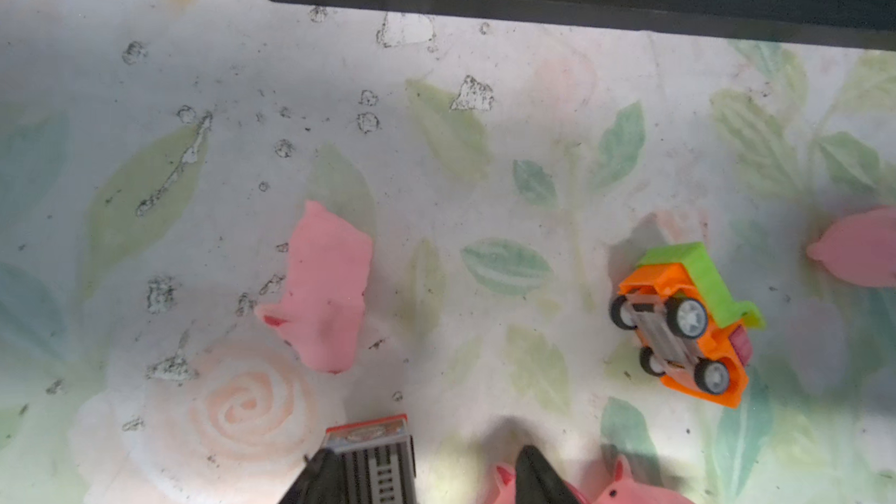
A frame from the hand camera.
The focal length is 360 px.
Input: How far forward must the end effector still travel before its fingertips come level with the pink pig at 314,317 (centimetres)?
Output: 2.0 centimetres
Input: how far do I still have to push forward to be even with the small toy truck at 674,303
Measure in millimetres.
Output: 38 millimetres
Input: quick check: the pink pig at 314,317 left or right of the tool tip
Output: Left
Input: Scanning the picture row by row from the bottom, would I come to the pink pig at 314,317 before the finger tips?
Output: No
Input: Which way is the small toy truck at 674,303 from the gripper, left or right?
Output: Right
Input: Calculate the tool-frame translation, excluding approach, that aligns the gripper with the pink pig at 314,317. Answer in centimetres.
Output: Left by 3.1 centimetres / up by 2.6 centimetres
